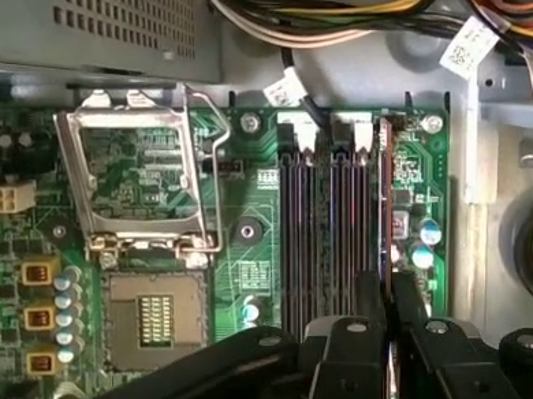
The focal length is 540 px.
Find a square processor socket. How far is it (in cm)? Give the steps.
Pixel: (157, 323)
Edges: (108, 322), (205, 322)
Size in pixels = 205 - 108 = 97 px
True size ≈ 3.9 cm
Depth = focal length · true size / size in pixels = 540 · 3.9 / 97 = 21.7 cm
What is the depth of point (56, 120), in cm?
18.8
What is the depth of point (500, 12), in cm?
18.7
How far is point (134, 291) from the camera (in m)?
0.217
